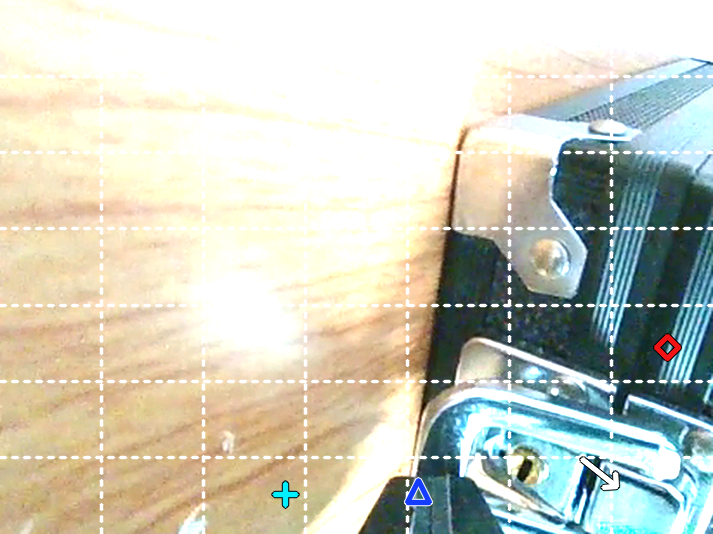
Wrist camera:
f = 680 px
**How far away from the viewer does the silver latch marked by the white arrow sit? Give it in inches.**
3.7 inches

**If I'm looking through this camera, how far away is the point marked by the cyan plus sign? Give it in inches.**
3.3 inches

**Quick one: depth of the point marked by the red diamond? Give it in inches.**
3.5 inches

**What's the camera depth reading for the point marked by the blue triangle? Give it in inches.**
3.3 inches

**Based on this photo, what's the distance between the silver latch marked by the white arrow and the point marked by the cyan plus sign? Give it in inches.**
1.8 inches

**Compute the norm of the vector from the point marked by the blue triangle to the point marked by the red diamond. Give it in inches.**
1.5 inches

